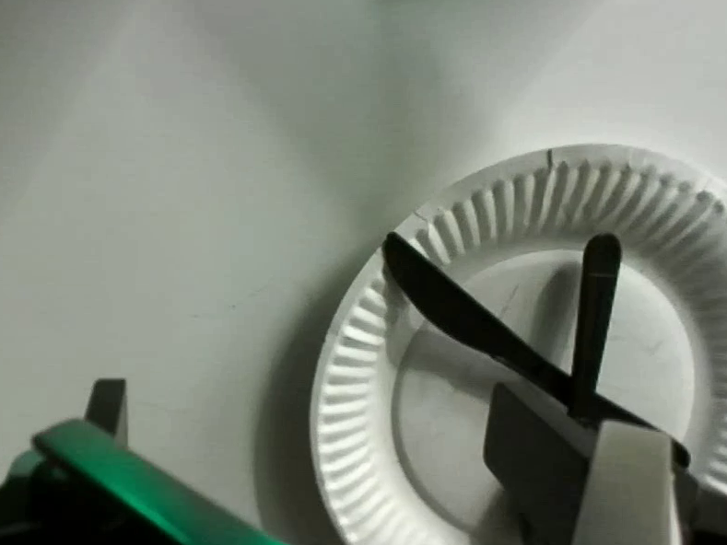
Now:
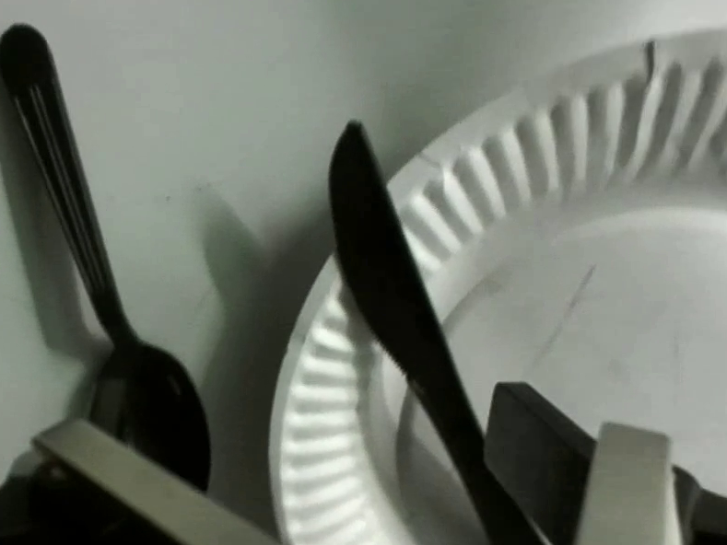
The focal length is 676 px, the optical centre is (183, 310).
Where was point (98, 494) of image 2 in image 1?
on the gripper
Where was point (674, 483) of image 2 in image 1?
on the gripper
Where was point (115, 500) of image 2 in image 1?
on the gripper
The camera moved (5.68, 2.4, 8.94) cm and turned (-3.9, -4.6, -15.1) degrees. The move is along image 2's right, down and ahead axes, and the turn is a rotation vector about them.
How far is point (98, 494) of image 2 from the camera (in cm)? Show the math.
In image 1: it moves with the camera, so can't triangulate
Estimated depth ≈ 10.4 cm
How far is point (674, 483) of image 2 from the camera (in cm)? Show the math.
In image 1: it moves with the camera, so can't triangulate
Estimated depth ≈ 10.9 cm
